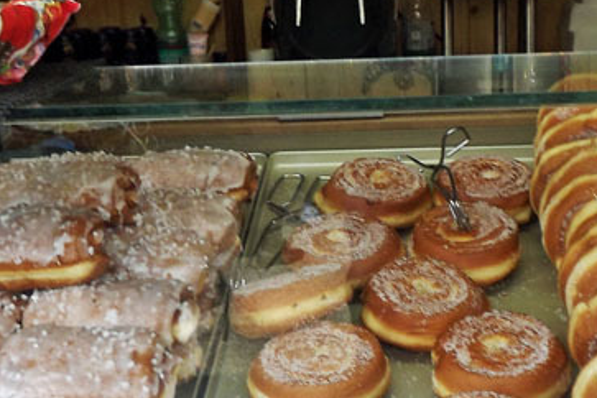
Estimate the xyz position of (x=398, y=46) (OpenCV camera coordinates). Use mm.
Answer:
(305, -461, 3059)

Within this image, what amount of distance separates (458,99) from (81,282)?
39cm

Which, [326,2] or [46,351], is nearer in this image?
[46,351]

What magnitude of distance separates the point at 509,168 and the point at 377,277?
0.24 metres

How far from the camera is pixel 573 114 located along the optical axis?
103 cm

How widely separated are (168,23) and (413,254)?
7.30 feet

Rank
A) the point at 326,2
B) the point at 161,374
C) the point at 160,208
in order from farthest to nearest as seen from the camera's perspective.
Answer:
the point at 326,2 > the point at 160,208 > the point at 161,374

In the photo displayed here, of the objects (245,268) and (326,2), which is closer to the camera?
(245,268)

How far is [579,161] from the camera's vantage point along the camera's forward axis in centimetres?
105

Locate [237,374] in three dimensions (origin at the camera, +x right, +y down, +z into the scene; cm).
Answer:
(-6, 16, 91)

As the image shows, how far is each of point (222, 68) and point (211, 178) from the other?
121 mm

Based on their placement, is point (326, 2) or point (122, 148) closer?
point (122, 148)

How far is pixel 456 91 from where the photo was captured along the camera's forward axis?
0.83 metres

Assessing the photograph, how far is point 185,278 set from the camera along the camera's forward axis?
94 cm

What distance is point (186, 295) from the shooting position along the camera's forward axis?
3.01 feet

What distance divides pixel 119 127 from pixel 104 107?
153 mm

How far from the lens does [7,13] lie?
3.00 feet

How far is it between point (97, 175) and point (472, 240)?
0.39m

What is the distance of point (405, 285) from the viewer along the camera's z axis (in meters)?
0.99

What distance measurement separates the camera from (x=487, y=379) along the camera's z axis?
87 centimetres

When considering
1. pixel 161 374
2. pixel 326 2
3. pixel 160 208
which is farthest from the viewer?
pixel 326 2

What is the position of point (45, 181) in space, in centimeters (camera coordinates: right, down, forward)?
(-26, -2, 101)

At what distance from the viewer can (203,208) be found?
1.03 m
